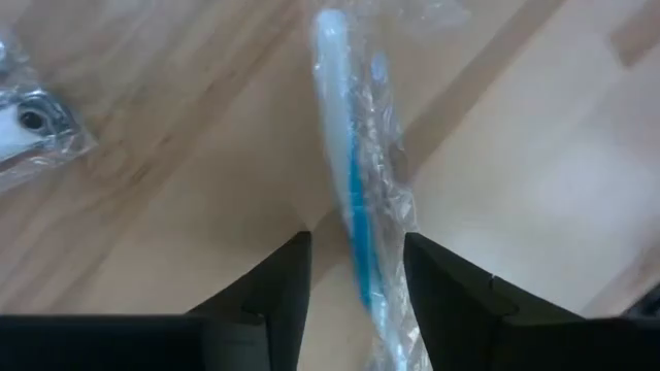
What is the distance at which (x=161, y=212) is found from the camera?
0.312 feet

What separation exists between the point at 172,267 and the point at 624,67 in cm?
15.4

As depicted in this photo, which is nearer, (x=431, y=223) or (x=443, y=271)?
(x=443, y=271)

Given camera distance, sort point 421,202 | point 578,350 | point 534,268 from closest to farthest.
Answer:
point 578,350
point 421,202
point 534,268

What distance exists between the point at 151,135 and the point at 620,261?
7.06 inches

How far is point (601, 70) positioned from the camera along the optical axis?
4.05 inches

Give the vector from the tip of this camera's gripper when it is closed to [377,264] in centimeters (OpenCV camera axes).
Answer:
(0.6, 0.7, 0.5)

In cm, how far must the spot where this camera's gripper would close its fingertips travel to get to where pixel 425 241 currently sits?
2.2

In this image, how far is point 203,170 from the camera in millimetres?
93

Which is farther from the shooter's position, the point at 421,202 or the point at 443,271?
the point at 421,202

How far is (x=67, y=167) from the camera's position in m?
0.086

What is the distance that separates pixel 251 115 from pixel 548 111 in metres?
0.092

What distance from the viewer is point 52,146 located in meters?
0.084

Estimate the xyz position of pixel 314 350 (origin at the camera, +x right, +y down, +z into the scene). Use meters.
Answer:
(-0.007, 0.061, 0.124)

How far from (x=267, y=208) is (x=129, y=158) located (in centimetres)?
3.9

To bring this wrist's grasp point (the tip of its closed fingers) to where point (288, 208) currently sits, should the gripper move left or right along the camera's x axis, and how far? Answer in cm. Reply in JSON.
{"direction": "left", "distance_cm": 2.3}

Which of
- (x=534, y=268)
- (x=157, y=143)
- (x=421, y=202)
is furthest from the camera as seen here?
(x=534, y=268)

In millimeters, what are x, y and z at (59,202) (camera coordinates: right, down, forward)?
(-73, 4, 89)

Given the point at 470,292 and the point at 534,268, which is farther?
the point at 534,268

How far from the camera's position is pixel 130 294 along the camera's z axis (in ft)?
0.337

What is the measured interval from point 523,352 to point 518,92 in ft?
0.258

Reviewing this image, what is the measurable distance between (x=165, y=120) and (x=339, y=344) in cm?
9.8

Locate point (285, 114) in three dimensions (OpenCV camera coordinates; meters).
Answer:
(-0.013, -0.020, 0.091)

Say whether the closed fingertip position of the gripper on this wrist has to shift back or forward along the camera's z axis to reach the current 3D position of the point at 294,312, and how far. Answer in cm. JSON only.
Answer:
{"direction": "back", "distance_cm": 3.4}

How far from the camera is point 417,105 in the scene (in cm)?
9.7

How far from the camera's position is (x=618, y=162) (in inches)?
4.62

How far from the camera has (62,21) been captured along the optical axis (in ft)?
0.245
